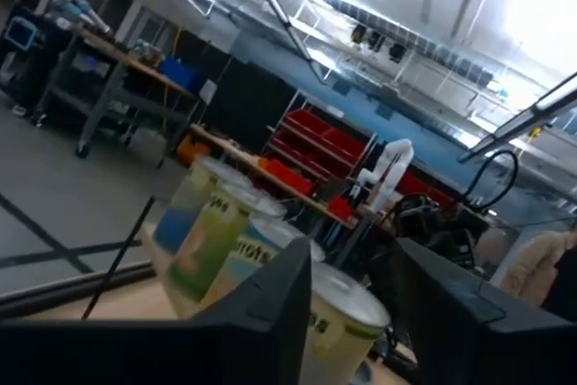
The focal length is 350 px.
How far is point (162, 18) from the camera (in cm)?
444.0
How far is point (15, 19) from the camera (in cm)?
281.4
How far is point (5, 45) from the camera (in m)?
2.910
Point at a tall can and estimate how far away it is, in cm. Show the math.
Pixel: (234, 201)
Edges: (172, 285), (258, 191)
Span in pixels = sqrt((258 - 172)^2 + (285 - 191)^2) = 127 px
True span: about 11.8 cm
Distance from the camera = focal length * true span / span in pixels = 350 * 11.8 / 127 = 32.5 cm
